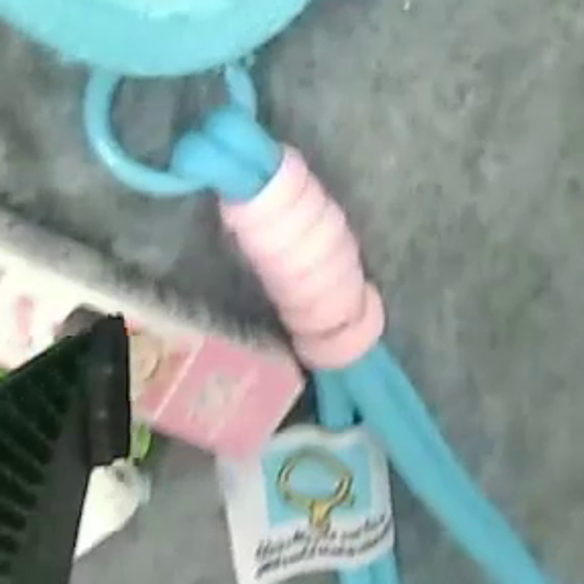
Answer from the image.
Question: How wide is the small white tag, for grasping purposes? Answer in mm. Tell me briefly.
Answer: Around 30 millimetres, I'd say.

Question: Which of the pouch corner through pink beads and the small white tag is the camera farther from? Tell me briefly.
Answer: The small white tag sits farther back.

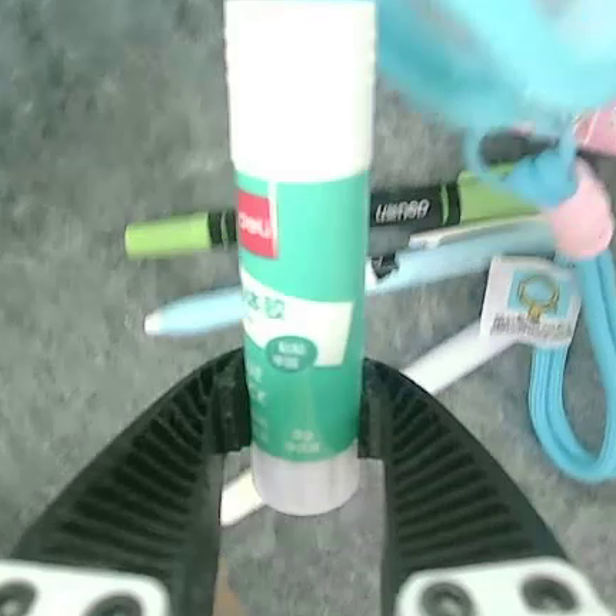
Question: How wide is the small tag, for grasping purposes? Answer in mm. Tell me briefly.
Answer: Around 32 millimetres, I'd say.

